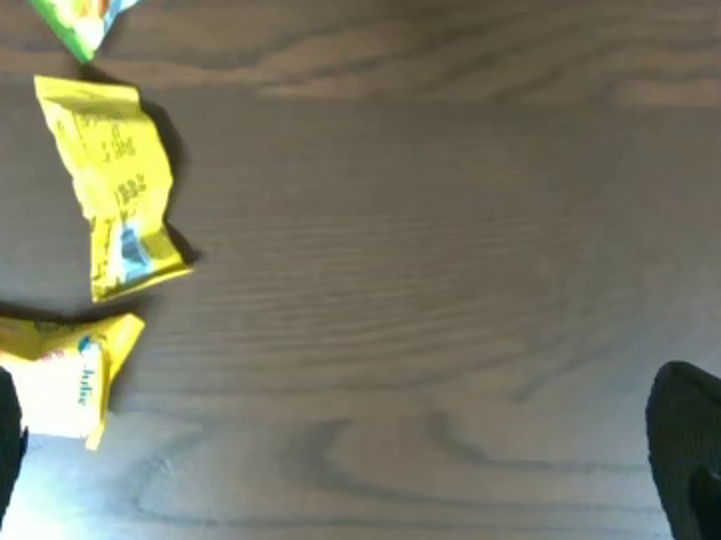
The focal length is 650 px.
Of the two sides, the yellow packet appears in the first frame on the left.
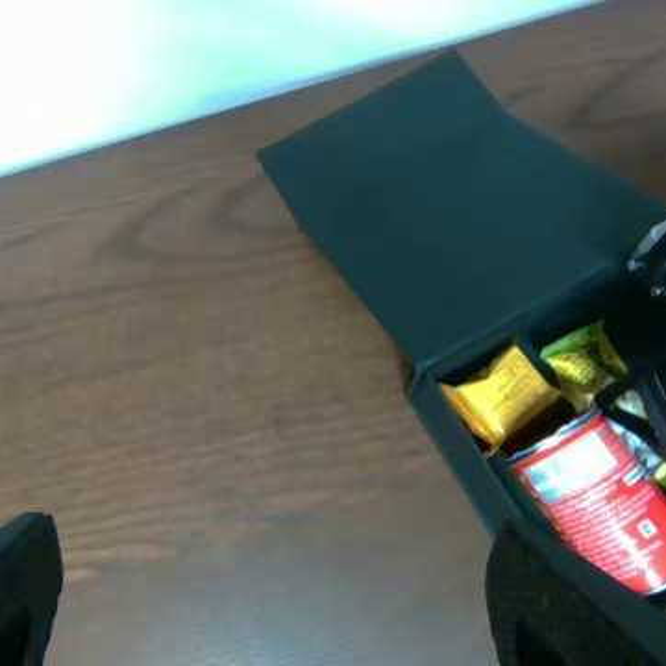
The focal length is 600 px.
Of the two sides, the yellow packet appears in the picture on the right.
